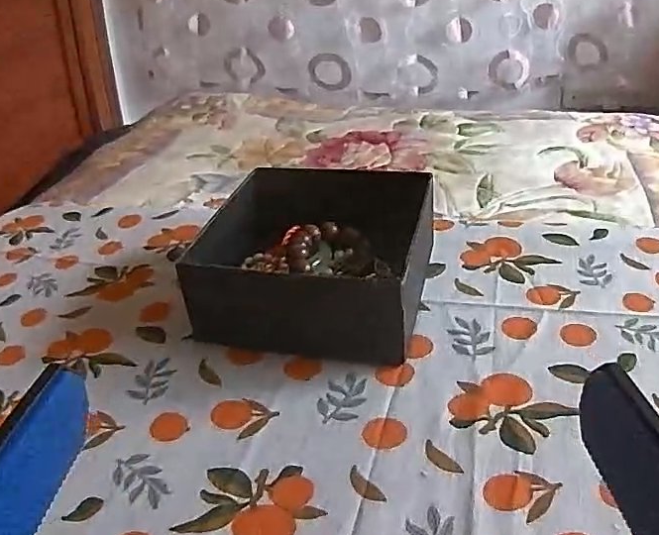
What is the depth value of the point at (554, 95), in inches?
79.2 inches

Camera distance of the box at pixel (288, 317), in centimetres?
32.5 centimetres

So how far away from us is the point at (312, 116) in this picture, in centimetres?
144.1 centimetres

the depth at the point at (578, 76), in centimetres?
195.0 centimetres

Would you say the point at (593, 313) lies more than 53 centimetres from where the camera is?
no

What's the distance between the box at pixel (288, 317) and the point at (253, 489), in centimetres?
9.7 centimetres

